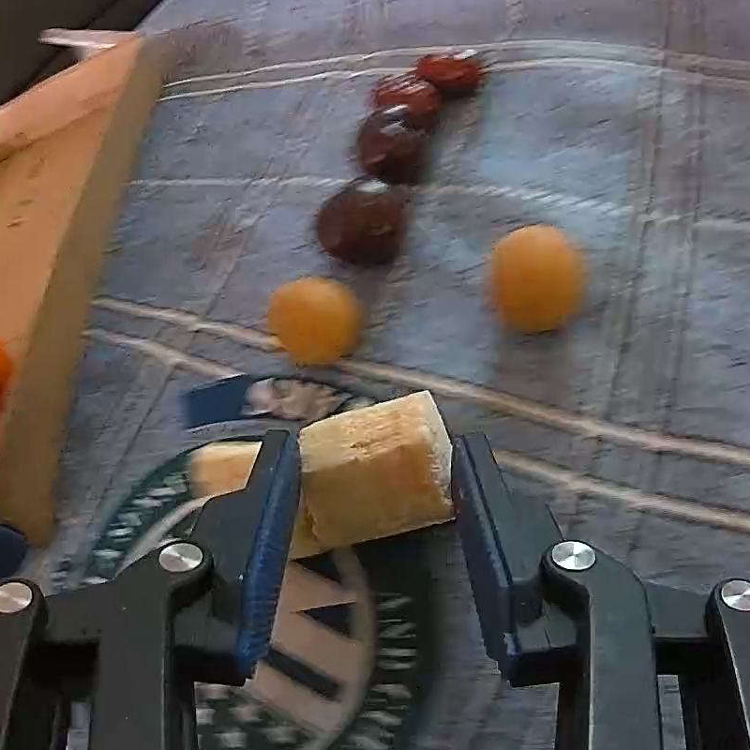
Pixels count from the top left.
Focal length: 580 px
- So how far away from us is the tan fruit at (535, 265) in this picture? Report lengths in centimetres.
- Around 14.2 centimetres.
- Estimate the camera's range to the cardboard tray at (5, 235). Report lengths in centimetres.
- I'd say 29.8 centimetres.
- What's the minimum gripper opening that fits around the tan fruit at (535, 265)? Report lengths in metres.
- I'd say 0.024 metres.
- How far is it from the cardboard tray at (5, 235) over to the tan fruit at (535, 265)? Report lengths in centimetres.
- Approximately 30.8 centimetres.
